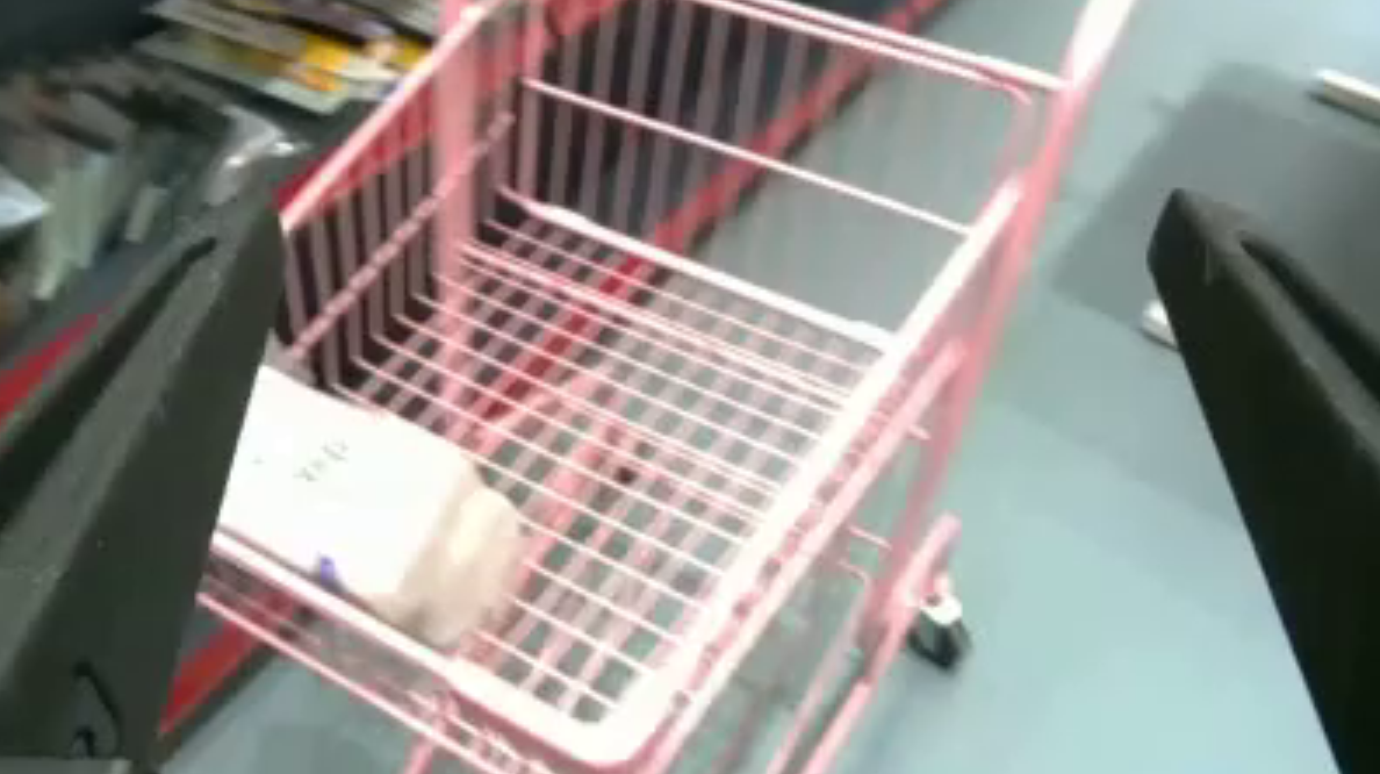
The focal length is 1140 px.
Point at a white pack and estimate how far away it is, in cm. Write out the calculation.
Location: (371, 517)
Edge pixels: (332, 592), (414, 426)
Size in the image = √((414 - 332)² + (592 - 426)²) = 185 px
Real size ≈ 7.9 cm
Distance from the camera = focal length × real size / size in the image = 1140 × 7.9 / 185 = 48.7 cm
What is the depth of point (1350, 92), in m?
1.73
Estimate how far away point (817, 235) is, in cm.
161.8
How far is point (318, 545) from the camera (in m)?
0.49
